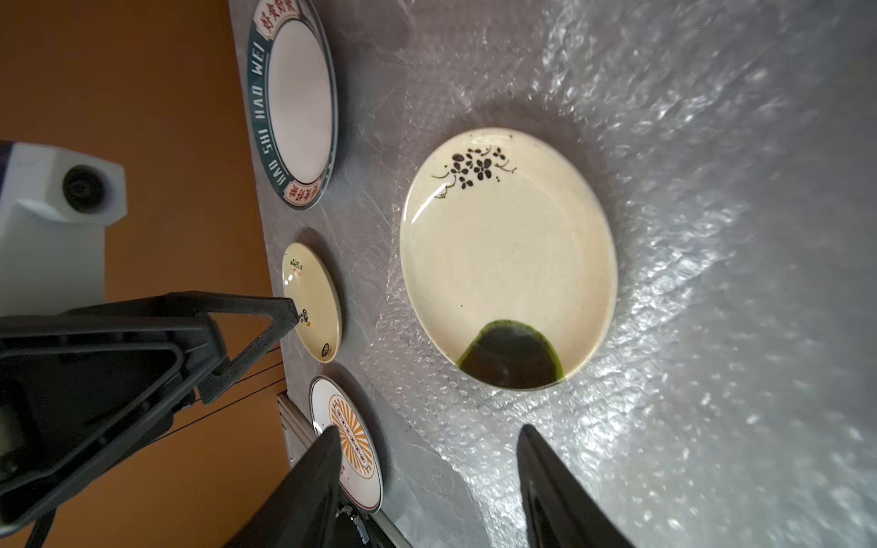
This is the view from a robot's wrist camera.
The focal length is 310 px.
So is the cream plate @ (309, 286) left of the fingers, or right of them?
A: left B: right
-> A
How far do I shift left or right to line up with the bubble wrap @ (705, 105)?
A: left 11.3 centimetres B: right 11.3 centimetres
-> B
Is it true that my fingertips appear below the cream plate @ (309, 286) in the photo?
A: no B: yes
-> B
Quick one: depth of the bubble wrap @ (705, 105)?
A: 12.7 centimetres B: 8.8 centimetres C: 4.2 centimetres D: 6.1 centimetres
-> A
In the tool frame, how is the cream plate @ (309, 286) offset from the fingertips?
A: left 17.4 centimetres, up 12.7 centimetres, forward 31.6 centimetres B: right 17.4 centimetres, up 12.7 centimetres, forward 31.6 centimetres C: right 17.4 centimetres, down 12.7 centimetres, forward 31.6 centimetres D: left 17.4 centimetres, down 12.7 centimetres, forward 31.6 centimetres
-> D
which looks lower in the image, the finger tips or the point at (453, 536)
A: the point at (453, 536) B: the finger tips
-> A
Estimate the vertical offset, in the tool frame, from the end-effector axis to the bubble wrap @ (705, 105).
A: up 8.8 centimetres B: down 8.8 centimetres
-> A
